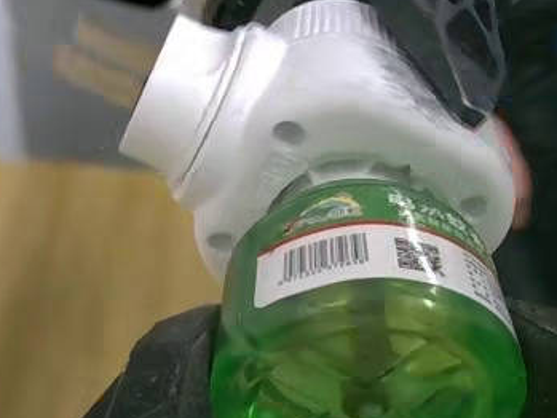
| depth separation point (434, 118) to point (11, 96) | 57.6 cm. |
| farthest of point (48, 359) and point (404, 378) | Point (48, 359). |
| front-most of point (91, 327), the green bottle at (367, 362) | The green bottle at (367, 362). |
| camera depth of point (479, 61) | 11.3 cm. |
| measured depth of point (460, 297) | 7.6 cm. |
| estimated 3D distance, point (404, 378) to point (460, 297) | 1.3 cm. |
